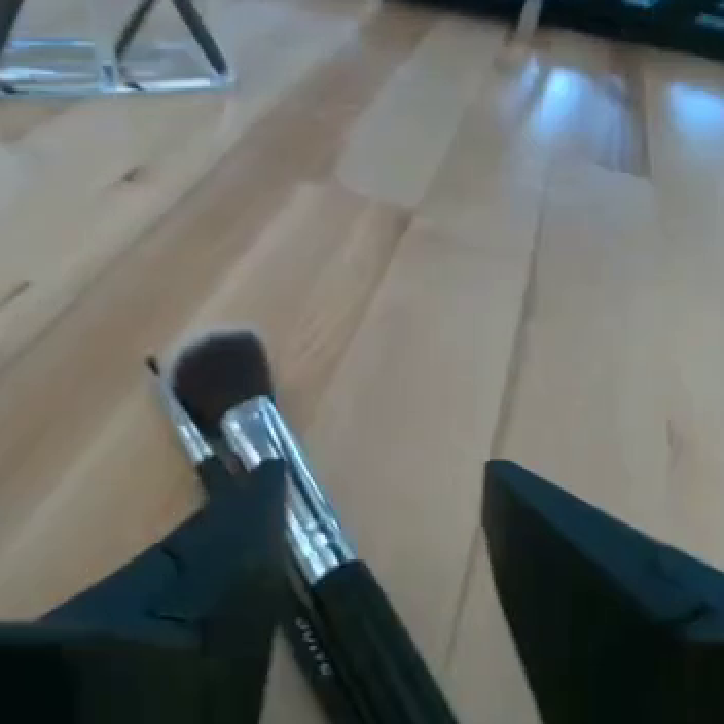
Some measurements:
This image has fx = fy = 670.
Operator: Would a line sliding down from the top of the photo reach the handle near column 387, row 675 before the slim dark-handled makeup brush near column 223, row 369?
Robot: No
Operator: If the image were rotated 180 degrees, which side of the handle near column 387, row 675 would the slim dark-handled makeup brush near column 223, row 369 be on, left or right?
Robot: Right
Operator: If you stood where the camera is, facing the same way, which way, right or left, would you turn your head to look straight at the slim dark-handled makeup brush near column 223, row 369?
Robot: Left
